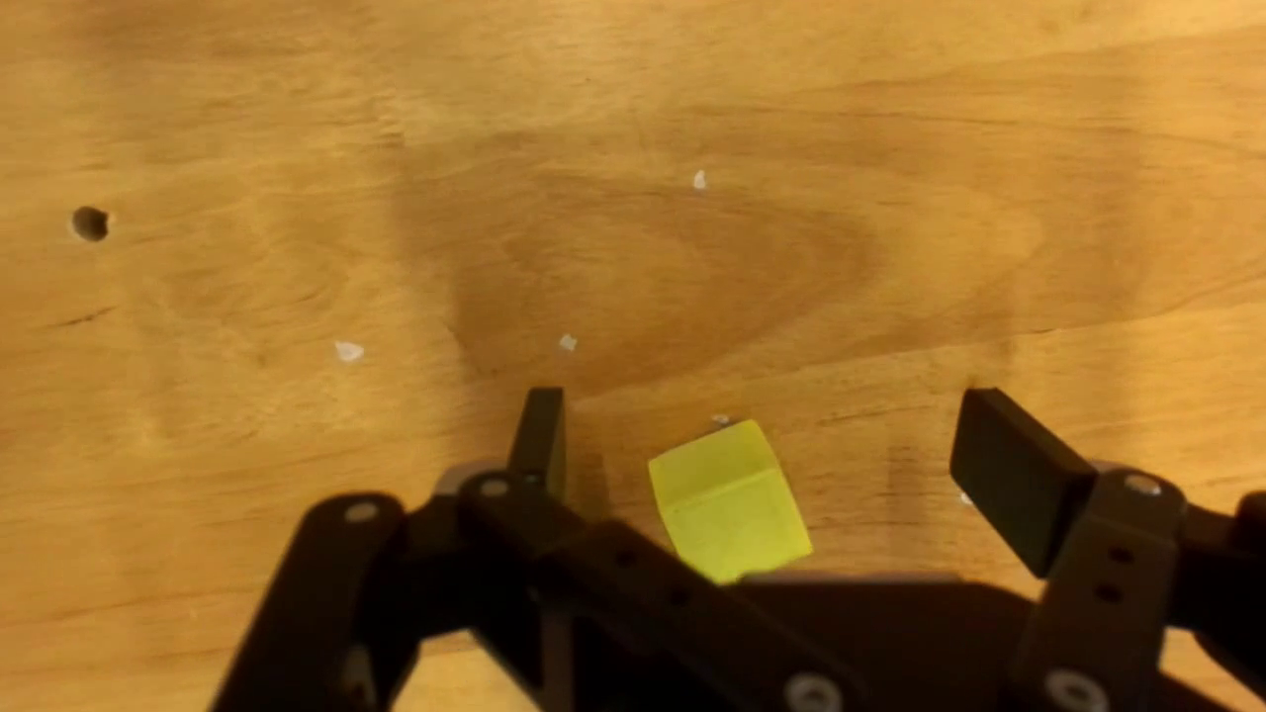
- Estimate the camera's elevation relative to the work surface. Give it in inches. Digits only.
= 8.1
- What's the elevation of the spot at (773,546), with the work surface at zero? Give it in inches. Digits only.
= 1.3
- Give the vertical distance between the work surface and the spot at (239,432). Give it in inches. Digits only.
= 0.0
